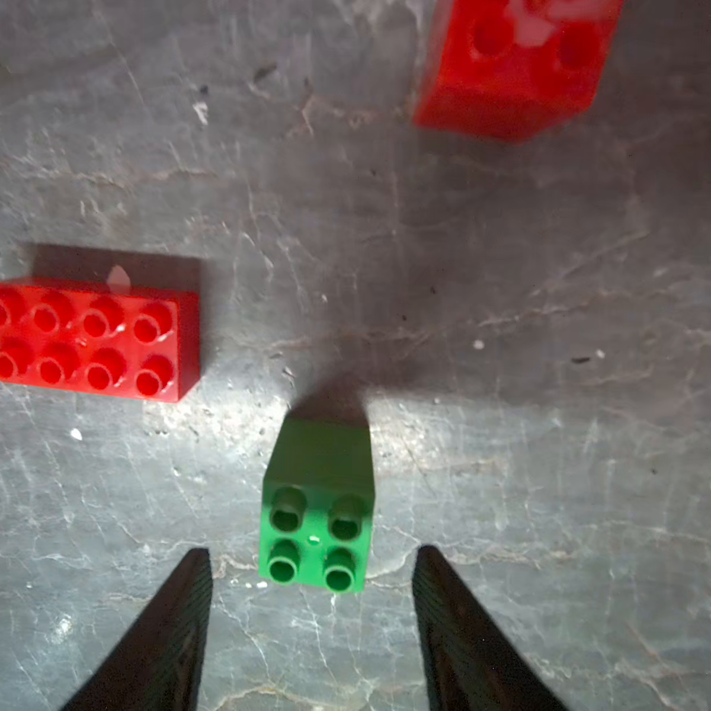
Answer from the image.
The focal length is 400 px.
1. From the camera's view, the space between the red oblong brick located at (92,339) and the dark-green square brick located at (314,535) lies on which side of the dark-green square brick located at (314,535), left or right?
left
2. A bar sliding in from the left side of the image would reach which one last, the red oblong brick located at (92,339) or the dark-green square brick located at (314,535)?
the dark-green square brick
